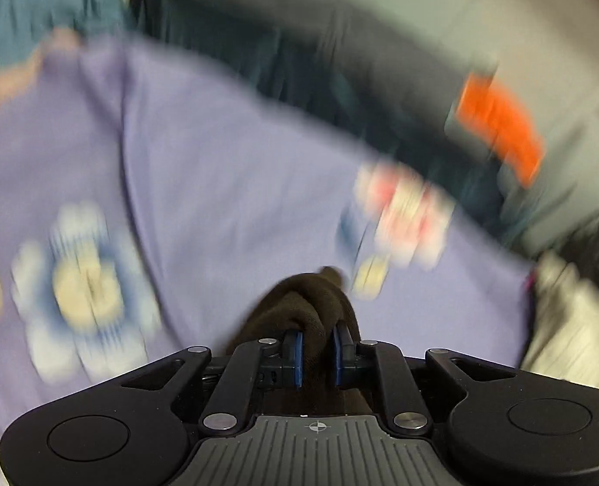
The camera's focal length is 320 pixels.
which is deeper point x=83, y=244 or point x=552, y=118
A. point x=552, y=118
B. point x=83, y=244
A. point x=552, y=118
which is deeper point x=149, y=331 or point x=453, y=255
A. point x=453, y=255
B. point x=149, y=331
A. point x=453, y=255
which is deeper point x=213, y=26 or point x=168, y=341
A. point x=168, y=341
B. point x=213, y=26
B. point x=213, y=26
